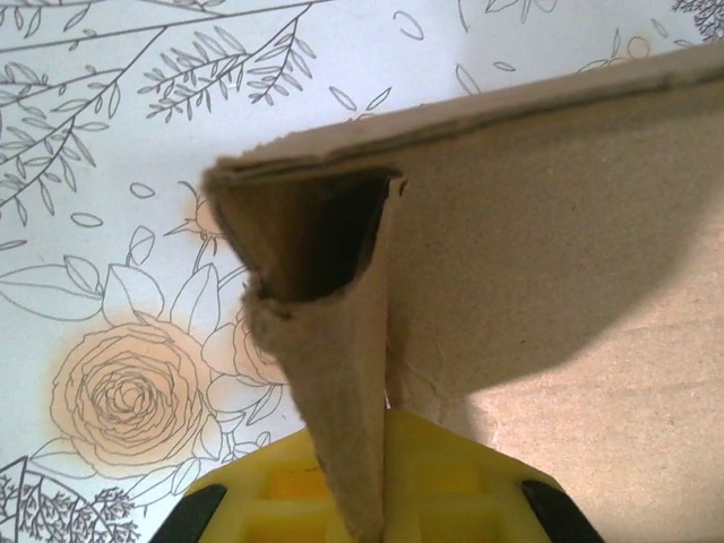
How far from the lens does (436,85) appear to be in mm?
133

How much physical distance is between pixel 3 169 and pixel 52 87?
2.4 centimetres

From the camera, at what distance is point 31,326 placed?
11.1 cm

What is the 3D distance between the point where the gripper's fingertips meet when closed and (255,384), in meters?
0.04

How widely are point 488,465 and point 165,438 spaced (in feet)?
0.30

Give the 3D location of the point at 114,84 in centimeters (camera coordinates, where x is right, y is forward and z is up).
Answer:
(-6.6, 11.5, 4.9)

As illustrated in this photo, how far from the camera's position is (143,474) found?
0.384 feet

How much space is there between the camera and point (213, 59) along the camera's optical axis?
4.72 inches

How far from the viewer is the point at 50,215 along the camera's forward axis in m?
0.11

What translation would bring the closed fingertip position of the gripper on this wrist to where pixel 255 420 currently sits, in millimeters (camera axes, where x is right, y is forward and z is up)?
(-33, 29, -7)

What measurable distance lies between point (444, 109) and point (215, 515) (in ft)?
0.38

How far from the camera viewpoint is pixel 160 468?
0.12 m

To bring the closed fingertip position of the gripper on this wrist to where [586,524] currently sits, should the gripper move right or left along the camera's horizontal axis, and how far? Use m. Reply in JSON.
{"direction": "right", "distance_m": 0.025}

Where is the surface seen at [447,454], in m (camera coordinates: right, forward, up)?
(0.013, 0.072, -0.030)

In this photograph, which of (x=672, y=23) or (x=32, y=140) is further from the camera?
(x=672, y=23)

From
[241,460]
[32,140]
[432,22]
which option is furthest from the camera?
[432,22]

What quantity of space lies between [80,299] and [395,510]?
0.326ft

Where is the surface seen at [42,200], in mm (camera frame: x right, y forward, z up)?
(-83, 112, 18)

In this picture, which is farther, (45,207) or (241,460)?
(45,207)

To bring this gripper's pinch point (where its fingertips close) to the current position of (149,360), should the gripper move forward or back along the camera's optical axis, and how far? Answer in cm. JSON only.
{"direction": "forward", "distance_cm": 2.4}

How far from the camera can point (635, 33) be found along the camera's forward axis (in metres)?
0.15

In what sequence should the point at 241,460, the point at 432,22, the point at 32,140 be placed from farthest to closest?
the point at 432,22
the point at 32,140
the point at 241,460

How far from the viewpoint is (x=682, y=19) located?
5.94 inches

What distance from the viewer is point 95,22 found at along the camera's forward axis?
0.11m

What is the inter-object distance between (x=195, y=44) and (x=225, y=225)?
5.1 centimetres

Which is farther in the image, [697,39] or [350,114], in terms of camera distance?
[697,39]

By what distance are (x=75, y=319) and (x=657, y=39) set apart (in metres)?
0.20
